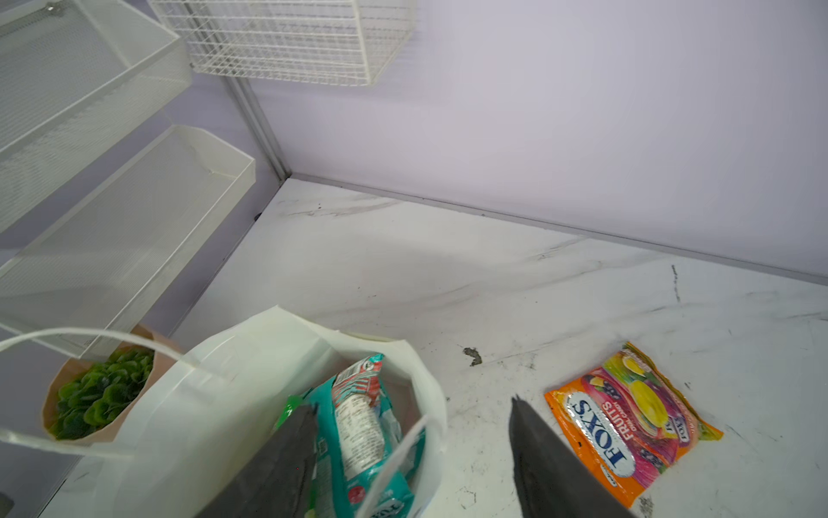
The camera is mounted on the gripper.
> Estimate the distance between the camera and the orange packet at pixel (628, 426). Report lengths in millimeters.
Around 375 mm
> Determine the lateral and vertical displacement of the end effector required to align it with the orange packet at pixel (628, 426) in the gripper's own frame. Report lengths in millimeters.
281 mm to the right, 267 mm down
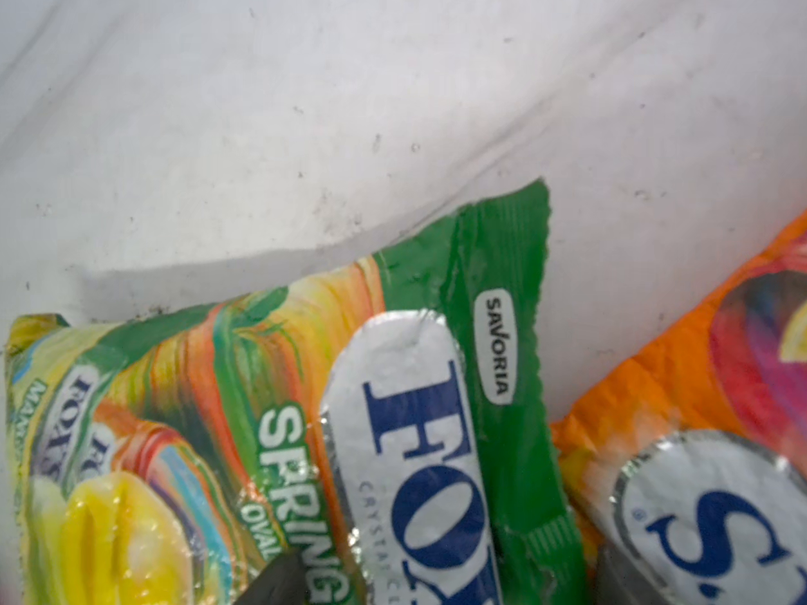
> Estimate the distance between the camera and the green-yellow packet at pixel (165, 486). Report lengths in millimeters.
Around 92 mm
> Determine the lateral and vertical displacement of the end effector required to align it with the green-yellow packet at pixel (165, 486) in the gripper's own frame. Report lengths in millimeters.
59 mm to the left, 18 mm up
